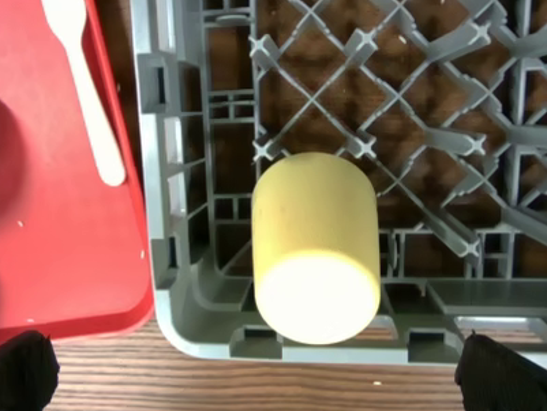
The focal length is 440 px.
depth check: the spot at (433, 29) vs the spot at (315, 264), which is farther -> The spot at (433, 29).
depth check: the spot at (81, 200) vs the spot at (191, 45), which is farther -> The spot at (81, 200).
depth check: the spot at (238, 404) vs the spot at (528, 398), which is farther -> The spot at (238, 404).
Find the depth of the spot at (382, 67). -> 294mm.
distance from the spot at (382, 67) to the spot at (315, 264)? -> 162mm.
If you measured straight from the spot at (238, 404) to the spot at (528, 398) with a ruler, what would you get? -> 330mm.
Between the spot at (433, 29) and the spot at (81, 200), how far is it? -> 279mm.
